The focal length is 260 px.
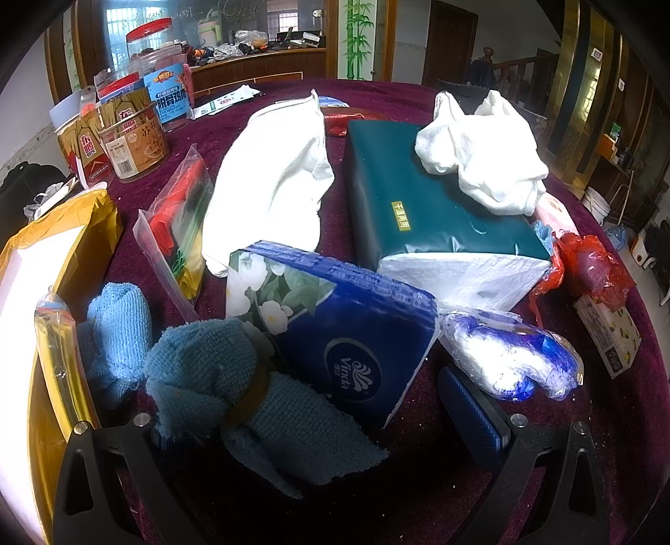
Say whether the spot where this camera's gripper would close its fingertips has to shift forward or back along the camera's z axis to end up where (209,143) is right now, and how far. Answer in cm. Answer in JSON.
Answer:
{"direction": "forward", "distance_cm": 13.0}

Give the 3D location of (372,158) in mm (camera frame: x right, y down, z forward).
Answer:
(22, -69, 122)

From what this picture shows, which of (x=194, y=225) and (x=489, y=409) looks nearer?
(x=489, y=409)

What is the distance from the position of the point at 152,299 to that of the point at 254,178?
0.316ft

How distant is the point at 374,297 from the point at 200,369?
0.180ft

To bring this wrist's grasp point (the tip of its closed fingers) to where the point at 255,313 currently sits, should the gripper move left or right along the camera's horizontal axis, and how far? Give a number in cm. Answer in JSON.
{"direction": "left", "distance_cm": 2.6}

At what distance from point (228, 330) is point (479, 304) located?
111 mm

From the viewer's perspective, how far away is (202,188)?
0.444ft

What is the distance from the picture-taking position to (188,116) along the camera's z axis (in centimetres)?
33.0

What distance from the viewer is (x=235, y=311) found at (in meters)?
0.090

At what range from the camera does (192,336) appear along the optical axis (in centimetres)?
6.8

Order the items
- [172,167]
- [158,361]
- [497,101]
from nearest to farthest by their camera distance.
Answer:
[158,361]
[497,101]
[172,167]

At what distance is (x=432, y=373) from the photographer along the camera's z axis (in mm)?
111

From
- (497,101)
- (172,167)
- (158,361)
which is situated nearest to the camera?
(158,361)

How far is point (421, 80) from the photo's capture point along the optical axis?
10.103ft

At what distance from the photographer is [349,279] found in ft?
0.256

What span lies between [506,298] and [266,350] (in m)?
0.118

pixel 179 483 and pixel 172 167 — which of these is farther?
pixel 172 167

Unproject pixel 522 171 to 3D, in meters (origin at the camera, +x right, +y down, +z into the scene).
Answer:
(0.078, -0.048, 0.075)

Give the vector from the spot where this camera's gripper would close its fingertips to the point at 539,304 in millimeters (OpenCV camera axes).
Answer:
(141, -25, 1)

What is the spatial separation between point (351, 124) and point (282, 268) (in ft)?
0.462

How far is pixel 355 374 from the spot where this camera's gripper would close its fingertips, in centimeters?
5.3

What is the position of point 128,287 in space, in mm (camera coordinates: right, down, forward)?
(-98, -1, 96)

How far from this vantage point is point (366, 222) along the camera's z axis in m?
0.108

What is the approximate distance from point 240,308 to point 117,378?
66mm

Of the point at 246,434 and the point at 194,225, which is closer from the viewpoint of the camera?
the point at 246,434

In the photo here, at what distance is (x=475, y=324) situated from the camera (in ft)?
0.290
